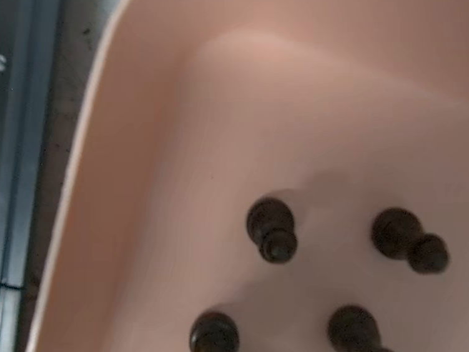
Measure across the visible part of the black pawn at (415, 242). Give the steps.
True span ≈ 2.0 cm
Endpoints: (373, 221), (449, 260)
Span in the image = √((449 - 373)² + (260 - 221)²) = 85 px
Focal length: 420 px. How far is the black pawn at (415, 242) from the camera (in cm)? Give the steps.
Depth = focal length × true span / span in the image = 420 × 2.0 / 85 = 9.9 cm
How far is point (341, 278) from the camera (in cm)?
10.9
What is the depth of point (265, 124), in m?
0.104
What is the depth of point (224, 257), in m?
0.108
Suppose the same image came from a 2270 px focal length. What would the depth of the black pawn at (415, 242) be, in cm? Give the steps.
Depth = focal length × true span / span in the image = 2270 × 2.0 / 85 = 53.4 cm
